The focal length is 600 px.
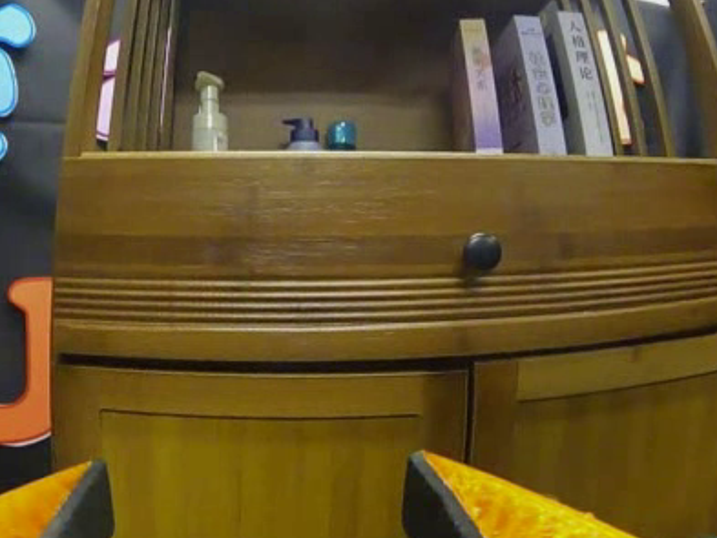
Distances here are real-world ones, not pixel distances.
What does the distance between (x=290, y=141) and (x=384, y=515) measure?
1.910 feet

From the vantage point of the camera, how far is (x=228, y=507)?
34.1 cm

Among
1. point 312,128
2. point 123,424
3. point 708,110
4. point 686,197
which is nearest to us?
point 123,424

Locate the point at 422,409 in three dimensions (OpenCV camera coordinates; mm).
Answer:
(42, 101, 360)

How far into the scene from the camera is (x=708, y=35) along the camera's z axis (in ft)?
1.54

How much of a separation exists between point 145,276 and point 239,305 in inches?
2.44

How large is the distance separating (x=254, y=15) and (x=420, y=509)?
811 millimetres

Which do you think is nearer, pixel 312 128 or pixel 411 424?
pixel 411 424

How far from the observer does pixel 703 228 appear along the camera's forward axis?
15.76 inches

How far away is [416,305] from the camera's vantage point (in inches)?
14.32

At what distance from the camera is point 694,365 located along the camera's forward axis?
0.41 m

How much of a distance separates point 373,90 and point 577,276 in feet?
1.78

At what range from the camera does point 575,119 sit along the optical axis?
2.148ft

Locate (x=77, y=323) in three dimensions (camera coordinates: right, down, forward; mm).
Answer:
(-171, 42, 328)

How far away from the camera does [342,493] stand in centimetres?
35.3

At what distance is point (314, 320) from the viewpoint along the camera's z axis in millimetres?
353

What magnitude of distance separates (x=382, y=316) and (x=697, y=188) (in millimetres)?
278

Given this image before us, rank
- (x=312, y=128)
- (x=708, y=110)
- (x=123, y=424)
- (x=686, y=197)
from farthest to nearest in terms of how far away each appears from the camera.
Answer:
(x=312, y=128) → (x=708, y=110) → (x=686, y=197) → (x=123, y=424)

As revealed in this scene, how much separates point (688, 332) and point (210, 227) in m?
0.36

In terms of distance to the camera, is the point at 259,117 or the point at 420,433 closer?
the point at 420,433

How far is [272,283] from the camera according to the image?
1.154ft

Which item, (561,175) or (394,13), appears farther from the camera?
(394,13)

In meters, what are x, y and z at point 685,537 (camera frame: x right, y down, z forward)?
(0.297, 0.275, 0.408)
